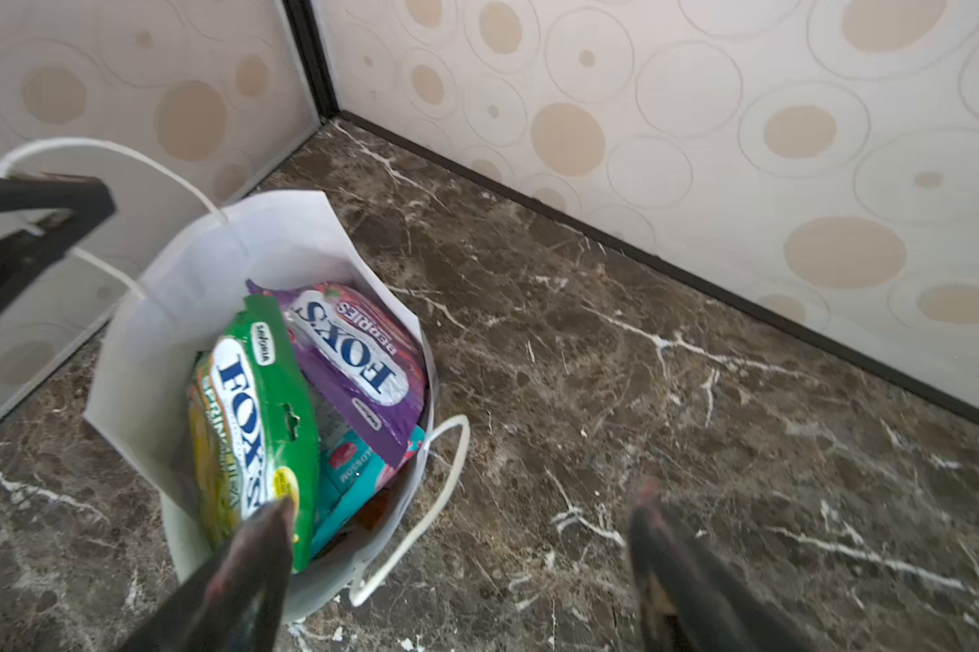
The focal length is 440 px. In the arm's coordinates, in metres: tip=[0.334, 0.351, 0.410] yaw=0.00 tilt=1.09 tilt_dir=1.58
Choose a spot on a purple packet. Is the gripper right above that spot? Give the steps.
Purple packet: at (362, 361)
Where the gripper would land: (468, 590)
Error right in the picture ≈ -0.065 m
Error up in the picture ≈ 0.104 m
Picture right, in the arm's axes = (cos(yaw), sin(yaw)) = (cos(0.00), sin(0.00)) = (1.000, 0.000)
Picture up, in the arm's axes = (-sin(yaw), cos(yaw)) = (0.000, 1.000)
Move = error right * picture right + error up * picture up = -0.065 * (1.000, 0.000) + 0.104 * (0.000, 1.000) = (-0.065, 0.104) m
New position = tip + move = (0.334, 0.351) + (-0.065, 0.104) = (0.269, 0.455) m
Length of the move = sqrt((-0.065)^2 + 0.104^2) = 0.123 m
Lined up (within 0.02 m)? 0.123 >= 0.02, so no
